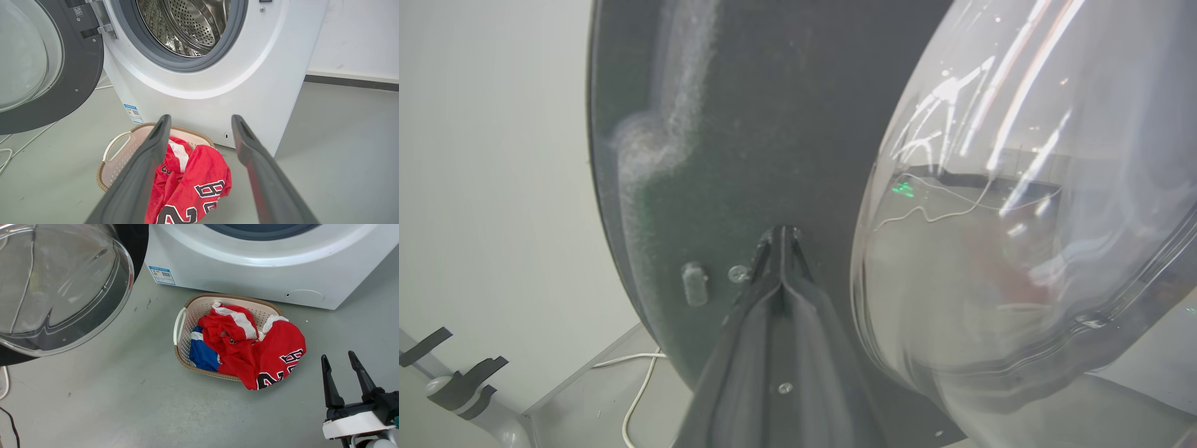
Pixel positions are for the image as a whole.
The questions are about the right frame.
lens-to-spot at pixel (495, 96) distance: 17.0 inches
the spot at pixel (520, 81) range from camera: 17.8 inches
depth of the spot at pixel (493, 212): 18.5 inches
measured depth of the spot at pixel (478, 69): 16.1 inches
